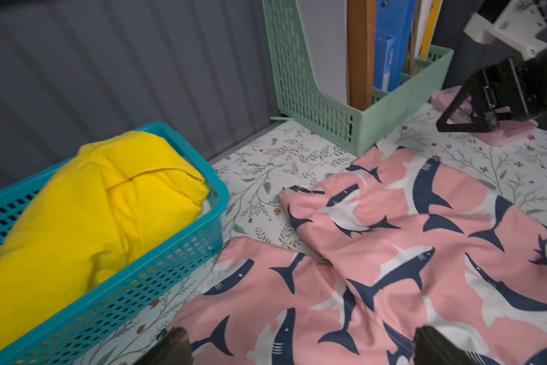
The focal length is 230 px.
Pushing it toward the image centre, which direction does the yellow cloth near (126, 193) go: left or right?
Right

Which side of the image centre has room free of the yellow cloth near (126, 193), right or left?
Right

